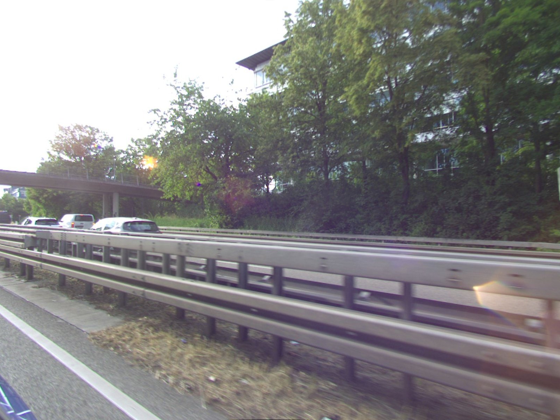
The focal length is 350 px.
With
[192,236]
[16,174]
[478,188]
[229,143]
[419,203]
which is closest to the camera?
[192,236]

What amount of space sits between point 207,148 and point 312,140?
6083 millimetres

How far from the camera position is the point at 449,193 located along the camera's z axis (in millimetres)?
15374

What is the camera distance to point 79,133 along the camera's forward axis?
46.2 meters

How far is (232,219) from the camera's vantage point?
2498 cm

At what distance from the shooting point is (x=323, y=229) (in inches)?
777

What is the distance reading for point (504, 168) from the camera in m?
13.7

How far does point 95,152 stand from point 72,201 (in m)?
8.08

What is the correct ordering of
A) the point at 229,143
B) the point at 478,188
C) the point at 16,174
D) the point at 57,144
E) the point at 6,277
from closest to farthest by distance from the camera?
the point at 6,277
the point at 478,188
the point at 229,143
the point at 16,174
the point at 57,144

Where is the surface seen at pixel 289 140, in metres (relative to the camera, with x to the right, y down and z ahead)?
(0.46, -3.42, 17.71)

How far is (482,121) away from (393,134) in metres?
3.57

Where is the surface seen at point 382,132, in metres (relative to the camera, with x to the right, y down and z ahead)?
(4.16, -3.04, 14.25)

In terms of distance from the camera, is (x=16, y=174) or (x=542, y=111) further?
(x=16, y=174)

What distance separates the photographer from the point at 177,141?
22.0 meters

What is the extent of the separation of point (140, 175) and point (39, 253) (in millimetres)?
46759

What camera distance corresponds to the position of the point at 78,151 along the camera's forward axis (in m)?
45.0

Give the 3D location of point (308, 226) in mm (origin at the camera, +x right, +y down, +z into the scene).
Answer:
(1580, 903, 19736)

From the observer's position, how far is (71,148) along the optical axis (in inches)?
1773

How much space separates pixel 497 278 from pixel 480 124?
7.17 meters

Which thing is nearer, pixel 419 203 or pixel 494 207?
pixel 494 207

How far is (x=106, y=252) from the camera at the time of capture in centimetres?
659

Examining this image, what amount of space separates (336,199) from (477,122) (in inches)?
310

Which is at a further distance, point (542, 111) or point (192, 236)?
point (542, 111)
